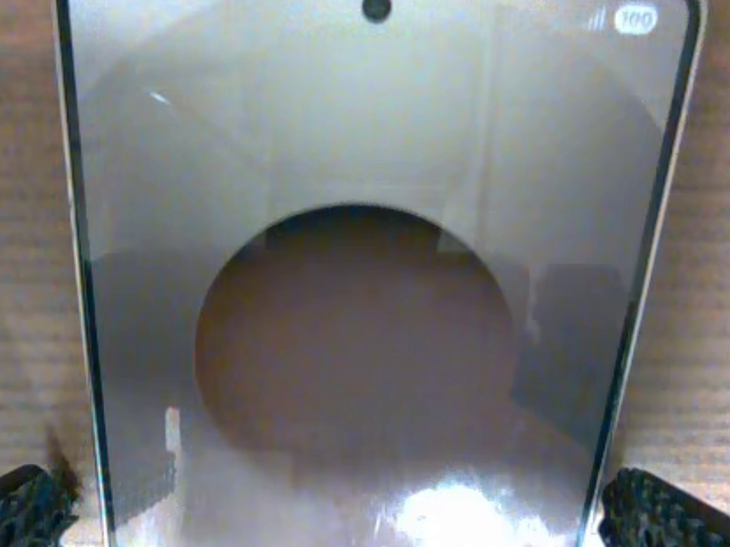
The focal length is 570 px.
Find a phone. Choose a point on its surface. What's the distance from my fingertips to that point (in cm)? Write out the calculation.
Where the fingertips would meet: pixel (331, 501), depth ~ 9.5 cm
Phone: pixel (373, 155), depth ~ 7.4 cm
Ahead = object depth - fingertip depth = 7.4 - 9.5 = -2.1 cm
Right of the fingertips ~ 0.6 cm
Down from the fingertips ~ -5.2 cm
Total distance = sqrt(ahead**2 + right**2 + down**2) = sqrt((-2.1)**2 + 0.6**2 + (-5.2)**2) = 5.6 cm
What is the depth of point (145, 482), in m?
0.089
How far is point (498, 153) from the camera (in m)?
0.074
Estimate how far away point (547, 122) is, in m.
0.073
